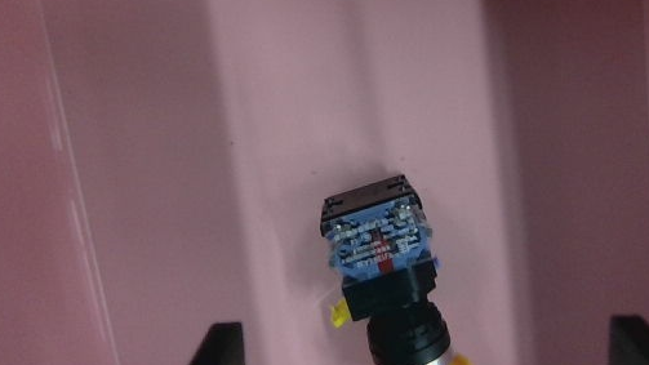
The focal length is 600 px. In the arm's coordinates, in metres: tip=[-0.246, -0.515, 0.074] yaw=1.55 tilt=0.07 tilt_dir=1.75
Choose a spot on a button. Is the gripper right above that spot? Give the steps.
Button: pixel (389, 302)
Spot straight below the gripper: (405, 275)
Error right in the image ≈ -0.006 m
Error up in the image ≈ -0.009 m
Image right, in the arm's axes = (cos(yaw), sin(yaw)) = (cos(1.55), sin(1.55)) = (0.021, 1.000)
Image up, in the arm's axes = (-sin(yaw), cos(yaw)) = (-1.000, 0.021)
Move = error right * image right + error up * image up = -0.006 * (0.021, 1.000) + (-0.009) * (-1.000, 0.021) = (0.009, -0.006) m
Target = tip + move = (-0.246, -0.515) + (0.009, -0.006) = (-0.237, -0.521) m
Distance to move = sqrt(0.009^2 + (-0.006)^2) = 0.011 m
Lined up (within 0.02 m)? 0.011 < 0.02, so yes
